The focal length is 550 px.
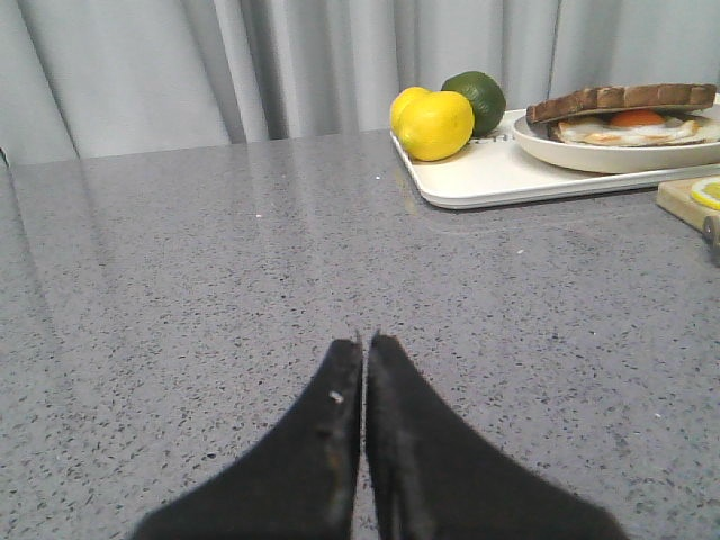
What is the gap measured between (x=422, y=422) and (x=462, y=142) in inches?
18.73

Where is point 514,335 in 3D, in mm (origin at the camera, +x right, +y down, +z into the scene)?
(73, 43, 261)

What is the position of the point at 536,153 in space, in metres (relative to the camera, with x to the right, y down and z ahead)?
(0.152, -0.079, 0.479)

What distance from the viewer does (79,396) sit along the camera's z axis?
25.7 cm

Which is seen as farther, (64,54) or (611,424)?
(64,54)

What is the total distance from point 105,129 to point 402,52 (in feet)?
1.262

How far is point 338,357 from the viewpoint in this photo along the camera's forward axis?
107 millimetres

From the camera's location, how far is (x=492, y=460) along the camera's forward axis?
0.235ft

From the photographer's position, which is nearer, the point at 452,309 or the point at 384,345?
the point at 384,345

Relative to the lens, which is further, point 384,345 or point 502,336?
point 502,336

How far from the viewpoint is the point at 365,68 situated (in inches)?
26.87

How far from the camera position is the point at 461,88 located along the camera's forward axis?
582 millimetres

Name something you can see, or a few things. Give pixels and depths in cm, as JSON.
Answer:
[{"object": "sandwich", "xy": [624, 113], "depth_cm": 48.6}]

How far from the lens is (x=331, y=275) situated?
0.342m

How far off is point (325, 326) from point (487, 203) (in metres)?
0.184

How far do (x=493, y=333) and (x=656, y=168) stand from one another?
0.250 meters

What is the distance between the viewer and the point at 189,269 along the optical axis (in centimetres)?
37.1

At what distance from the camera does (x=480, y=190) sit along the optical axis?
17.74 inches
